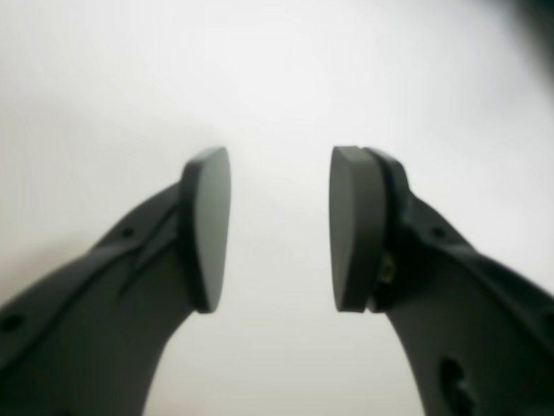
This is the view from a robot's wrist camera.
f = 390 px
The z-distance from the camera to point (266, 130) is 19 centimetres.
Measured from the camera, the closer of point (35, 134) and point (489, 298) is point (489, 298).
Point (522, 155) has a depth from the camera of 17 centimetres.
The camera's distance to point (535, 240) comes out to 17 centimetres.
Straight-line distance, point (266, 130) to point (35, 134): 13 centimetres.
Measured in 3D, the distance from point (535, 240) to point (489, 298) is 14 centimetres.
